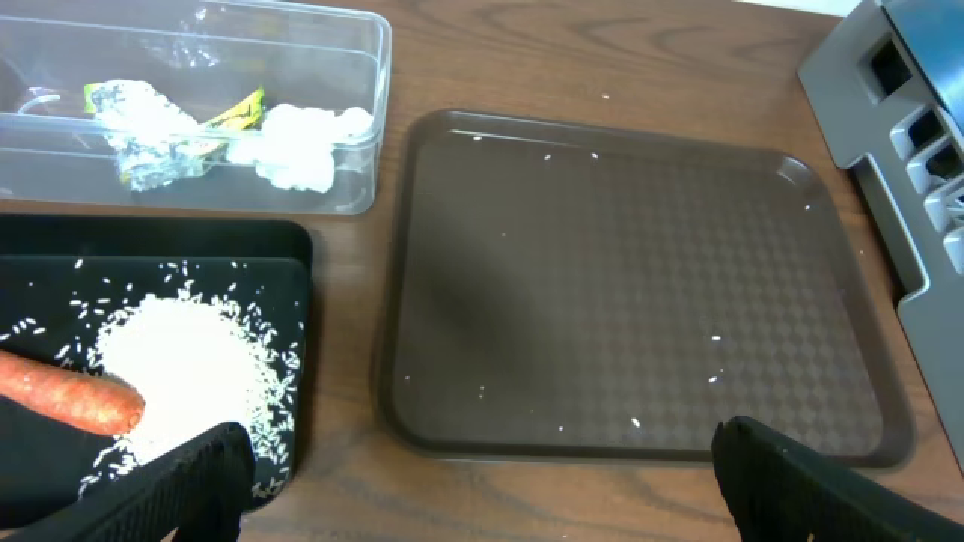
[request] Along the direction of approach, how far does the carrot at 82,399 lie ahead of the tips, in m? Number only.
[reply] 0.155
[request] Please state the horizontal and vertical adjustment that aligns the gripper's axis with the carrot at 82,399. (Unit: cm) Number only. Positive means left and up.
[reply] 24.1, -12.4
